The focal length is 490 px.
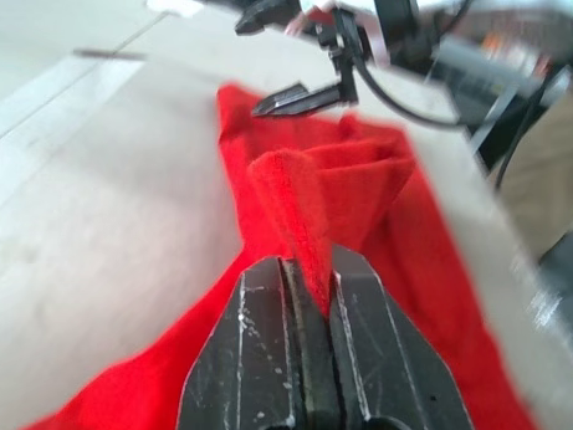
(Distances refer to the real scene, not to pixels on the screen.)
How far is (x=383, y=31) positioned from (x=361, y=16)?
0.061 feet

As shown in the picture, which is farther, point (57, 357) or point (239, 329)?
point (57, 357)

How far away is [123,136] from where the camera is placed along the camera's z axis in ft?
1.124

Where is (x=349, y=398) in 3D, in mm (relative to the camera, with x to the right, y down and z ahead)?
(8, 22, 57)

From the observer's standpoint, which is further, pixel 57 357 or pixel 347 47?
pixel 347 47

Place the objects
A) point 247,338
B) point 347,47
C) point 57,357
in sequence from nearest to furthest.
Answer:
point 247,338 < point 57,357 < point 347,47

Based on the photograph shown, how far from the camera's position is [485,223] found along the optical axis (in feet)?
1.404

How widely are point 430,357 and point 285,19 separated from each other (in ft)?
1.118

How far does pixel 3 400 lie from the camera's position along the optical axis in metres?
0.169

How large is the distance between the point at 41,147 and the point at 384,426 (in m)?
0.298

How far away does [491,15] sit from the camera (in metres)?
0.326

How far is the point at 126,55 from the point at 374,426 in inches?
17.83

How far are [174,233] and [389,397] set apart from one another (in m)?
0.236

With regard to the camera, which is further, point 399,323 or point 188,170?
point 188,170

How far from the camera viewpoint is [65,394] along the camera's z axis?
17.9 centimetres

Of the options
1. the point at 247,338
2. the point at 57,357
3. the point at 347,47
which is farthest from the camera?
the point at 347,47

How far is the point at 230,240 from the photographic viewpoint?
0.288 meters

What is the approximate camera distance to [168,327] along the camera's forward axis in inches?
8.81

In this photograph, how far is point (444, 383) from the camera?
0.062 metres

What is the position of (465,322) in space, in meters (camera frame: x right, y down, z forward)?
(0.102, 0.062, 0.284)

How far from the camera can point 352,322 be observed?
0.066 meters

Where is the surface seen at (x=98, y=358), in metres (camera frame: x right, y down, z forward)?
(-0.079, 0.061, 0.198)
